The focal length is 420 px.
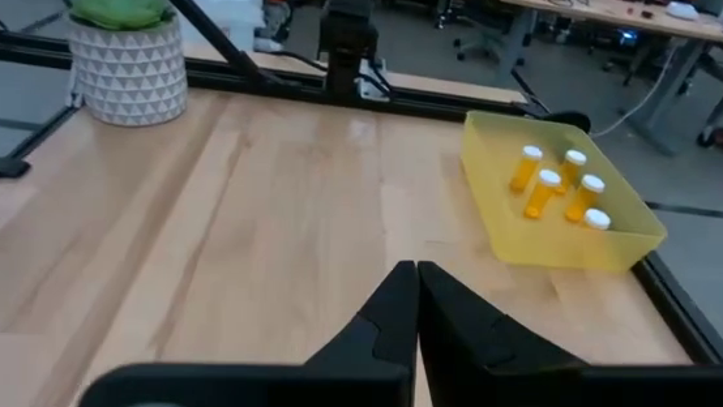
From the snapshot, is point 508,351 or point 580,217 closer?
point 508,351

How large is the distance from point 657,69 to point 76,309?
4.545m

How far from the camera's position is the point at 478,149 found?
0.556 m

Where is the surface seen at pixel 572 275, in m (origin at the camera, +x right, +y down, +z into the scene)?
(0.240, 0.083, 0.473)

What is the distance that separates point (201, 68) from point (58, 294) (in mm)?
450

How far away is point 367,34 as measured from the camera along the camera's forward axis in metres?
0.640

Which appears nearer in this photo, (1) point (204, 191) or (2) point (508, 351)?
(2) point (508, 351)

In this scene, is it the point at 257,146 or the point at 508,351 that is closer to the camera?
the point at 508,351

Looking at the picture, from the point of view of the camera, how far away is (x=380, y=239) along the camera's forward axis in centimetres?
47.6

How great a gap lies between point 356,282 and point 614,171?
0.375 m

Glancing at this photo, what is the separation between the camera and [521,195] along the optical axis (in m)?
0.586

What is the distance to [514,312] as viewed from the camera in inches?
16.54

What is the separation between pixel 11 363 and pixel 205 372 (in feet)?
1.258

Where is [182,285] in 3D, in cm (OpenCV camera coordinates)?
(-16.3, 7.4, 38.9)

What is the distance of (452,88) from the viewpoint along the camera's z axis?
2.781 ft

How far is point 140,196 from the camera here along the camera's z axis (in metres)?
0.472

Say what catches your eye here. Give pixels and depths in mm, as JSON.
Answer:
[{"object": "yellow bin", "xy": [559, 209], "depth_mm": 571}, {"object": "plant pot", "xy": [127, 56], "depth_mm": 514}]

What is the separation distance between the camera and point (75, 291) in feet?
1.204
